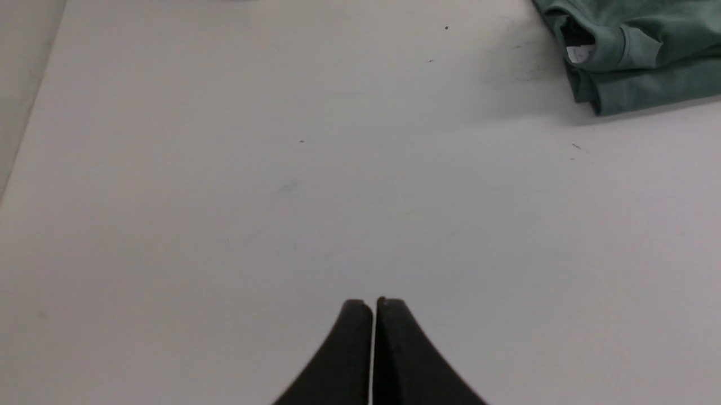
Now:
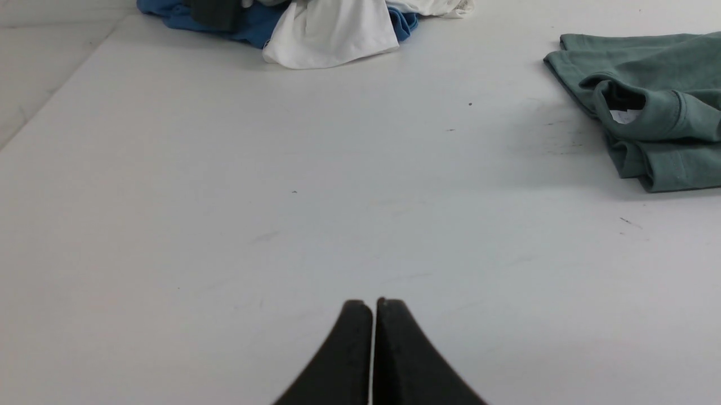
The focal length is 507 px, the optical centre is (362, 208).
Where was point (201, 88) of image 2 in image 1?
[191, 31]
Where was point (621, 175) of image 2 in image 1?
[576, 100]
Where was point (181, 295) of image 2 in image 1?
[233, 250]
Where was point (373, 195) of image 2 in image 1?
[370, 140]
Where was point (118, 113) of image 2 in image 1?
[123, 70]
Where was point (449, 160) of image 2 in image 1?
[431, 97]
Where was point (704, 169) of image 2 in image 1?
[643, 96]
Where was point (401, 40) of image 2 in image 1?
out of view
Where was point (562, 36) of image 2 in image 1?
out of view
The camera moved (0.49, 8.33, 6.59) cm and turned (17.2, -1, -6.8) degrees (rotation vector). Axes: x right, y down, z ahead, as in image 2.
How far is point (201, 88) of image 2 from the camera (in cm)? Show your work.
Same point in image 1: (191, 31)
Lens distortion: small
With the camera's turn undone = (191, 31) rotated by (-17.2, 1, 6.8) degrees = (223, 173)
Shift in y = 173 − 88 = 85 px
Pixels from centre = 173 − 208 = -35 px
Depth = (focal length × move down − pixels from centre × move ahead) ÷ shift = (507 × 8.33 − (-35) × 6.59) ÷ 85 = (4223.31 − (-230.65)) ÷ 85 = 4453.96 ÷ 85 = 52.4 cm
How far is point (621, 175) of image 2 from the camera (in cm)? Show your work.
Same point in image 1: (576, 100)
Lens distortion: small
With the camera's turn undone = (576, 100) rotated by (-17.2, 1, 6.8) degrees = (586, 280)
Shift in y = 280 − 175 = 105 px
Pixels from centre = 280 − 208 = 72 px
Depth = (focal length × move down − pixels from centre × move ahead) ÷ shift = (507 × 8.33 − 72 × 6.59) ÷ 105 = (4223.31 − 474.48) ÷ 105 = 3748.83 ÷ 105 = 35.7 cm
